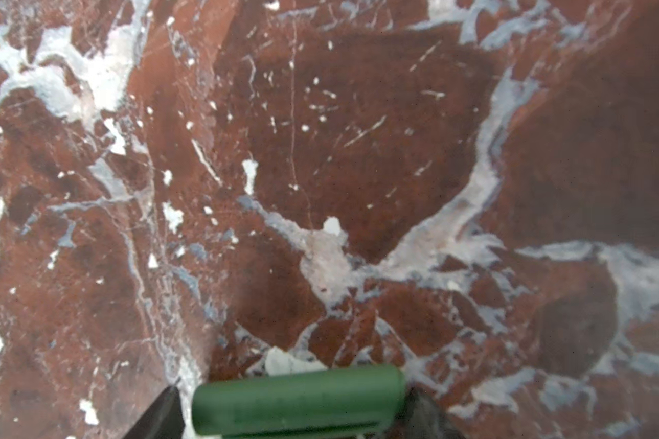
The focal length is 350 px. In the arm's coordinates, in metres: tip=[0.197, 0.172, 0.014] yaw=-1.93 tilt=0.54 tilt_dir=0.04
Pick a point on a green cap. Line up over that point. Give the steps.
Green cap: pixel (298, 404)
Where the gripper would land: (283, 403)
Gap right in the picture ≈ 0.005 m
Gap up in the picture ≈ 0.002 m
Picture right, in the arm's axes = (cos(yaw), sin(yaw)) = (cos(-1.93), sin(-1.93)) = (-0.352, -0.936)
Picture up, in the arm's axes = (-sin(yaw), cos(yaw)) = (0.936, -0.352)
Move = gap right · picture right + gap up · picture up = 0.005 · (-0.352, -0.936) + 0.002 · (0.936, -0.352) = (0.000, -0.005) m
Target = tip + move = (0.197, 0.172) + (0.000, -0.005) = (0.197, 0.167) m
Distance to move = √(0.000² + (-0.005)²) = 0.005 m
Lined up already (within 0.02 m)? 0.005 < 0.02, so yes
